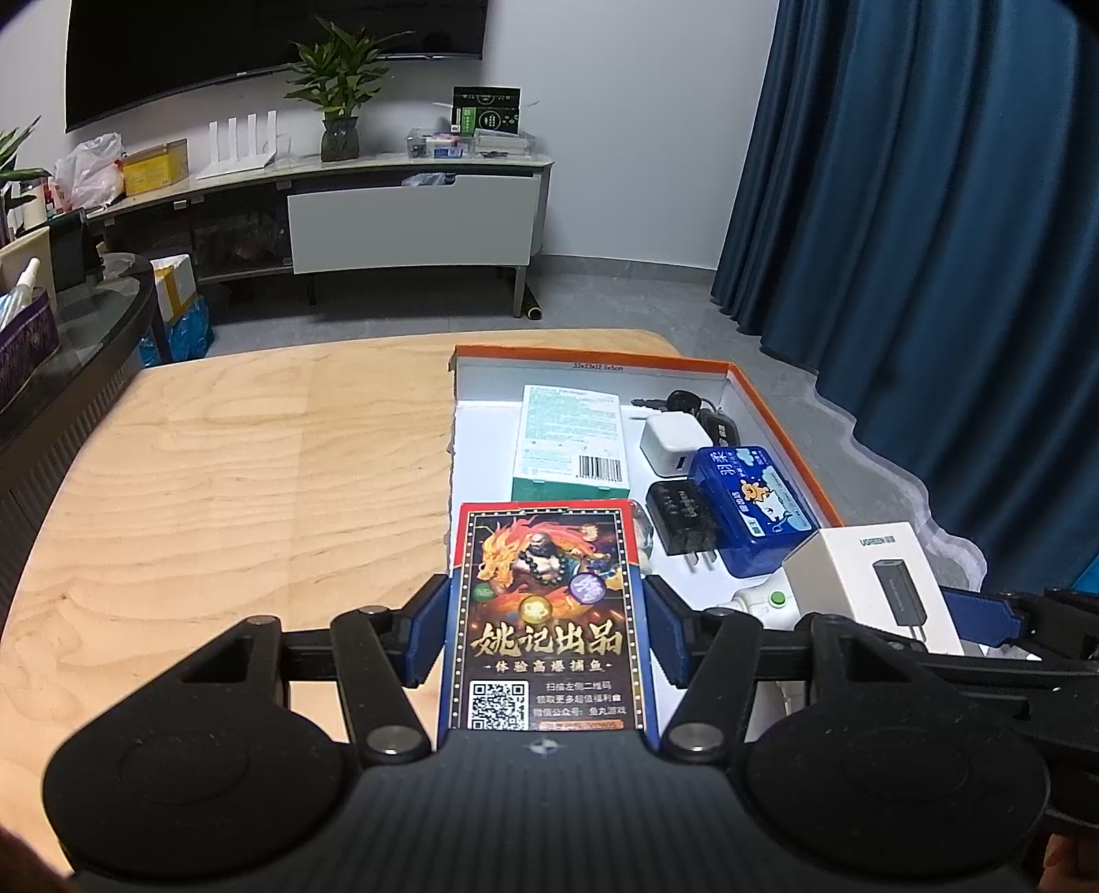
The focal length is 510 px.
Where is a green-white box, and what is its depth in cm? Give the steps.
Pixel: (570, 454)
Edge pixels: (518, 443), (624, 443)
Apparent size = 624 − 518 = 106 px
True size ≈ 6.8 cm
Distance = focal length × true size ÷ apparent size = 510 × 6.8 ÷ 106 = 32.7 cm
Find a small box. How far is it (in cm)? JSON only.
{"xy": [871, 575], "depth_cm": 14.9}
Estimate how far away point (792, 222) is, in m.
1.308
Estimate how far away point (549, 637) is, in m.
0.134
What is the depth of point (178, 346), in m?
0.972
